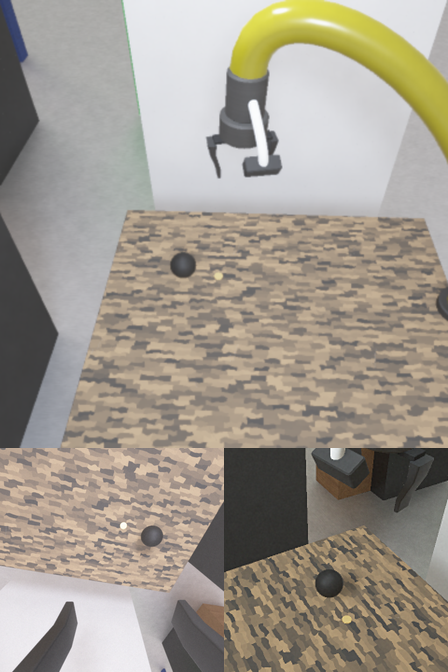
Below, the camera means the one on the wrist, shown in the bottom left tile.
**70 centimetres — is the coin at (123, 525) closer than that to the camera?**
yep

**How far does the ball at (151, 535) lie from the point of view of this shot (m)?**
0.318 metres

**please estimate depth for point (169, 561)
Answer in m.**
0.420 metres

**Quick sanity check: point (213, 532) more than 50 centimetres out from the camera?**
yep

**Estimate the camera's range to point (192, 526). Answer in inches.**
14.6 inches

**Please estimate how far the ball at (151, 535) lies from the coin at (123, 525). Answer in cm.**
8.4 centimetres

